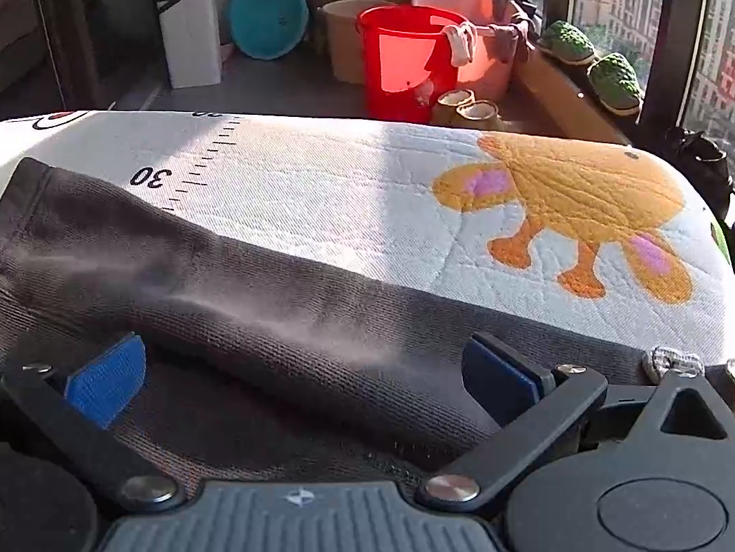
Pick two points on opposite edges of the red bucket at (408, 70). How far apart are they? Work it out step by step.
Real size ~ 26.0 cm
Edge pixels: (364, 59), (454, 67)
Size in pixels = sqrt((454 - 364)**2 + (67 - 59)**2) = 90 px
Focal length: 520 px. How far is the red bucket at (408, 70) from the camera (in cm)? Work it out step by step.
Depth = focal length * real size / size in pixels = 520 * 26.0 / 90 = 150.2 cm
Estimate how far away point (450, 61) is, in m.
1.369
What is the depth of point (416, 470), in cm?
18.1
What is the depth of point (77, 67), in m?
1.486
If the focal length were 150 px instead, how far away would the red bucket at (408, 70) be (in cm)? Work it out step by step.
Depth = focal length * real size / size in pixels = 150 * 26.0 / 90 = 43.3 cm
